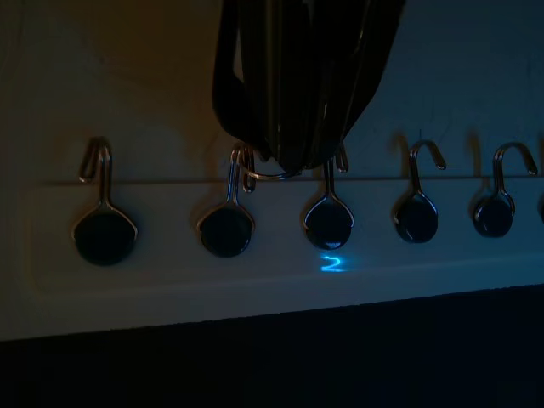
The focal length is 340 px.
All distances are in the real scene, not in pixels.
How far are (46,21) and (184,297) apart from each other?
0.11 meters

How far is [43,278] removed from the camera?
0.379ft

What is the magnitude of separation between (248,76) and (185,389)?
0.395 feet

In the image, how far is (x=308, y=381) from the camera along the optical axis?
146 mm

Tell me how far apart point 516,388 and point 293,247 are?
14.6 centimetres

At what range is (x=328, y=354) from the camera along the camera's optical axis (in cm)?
14.7

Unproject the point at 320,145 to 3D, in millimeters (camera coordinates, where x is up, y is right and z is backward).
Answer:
(16, 12, -86)

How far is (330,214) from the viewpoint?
0.456 ft

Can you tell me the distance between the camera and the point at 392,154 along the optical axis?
146 mm

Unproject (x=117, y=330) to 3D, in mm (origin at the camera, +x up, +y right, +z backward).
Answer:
(-45, -58, -125)

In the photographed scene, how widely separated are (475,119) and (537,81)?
1.63 inches

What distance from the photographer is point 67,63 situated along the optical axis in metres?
0.11

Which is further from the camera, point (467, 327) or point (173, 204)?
point (467, 327)

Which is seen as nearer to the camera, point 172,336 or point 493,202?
point 172,336

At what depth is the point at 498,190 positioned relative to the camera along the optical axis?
161 millimetres

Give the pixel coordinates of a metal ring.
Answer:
[272, 172]

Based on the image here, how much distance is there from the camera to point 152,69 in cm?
12.0

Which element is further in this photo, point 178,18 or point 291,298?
point 291,298
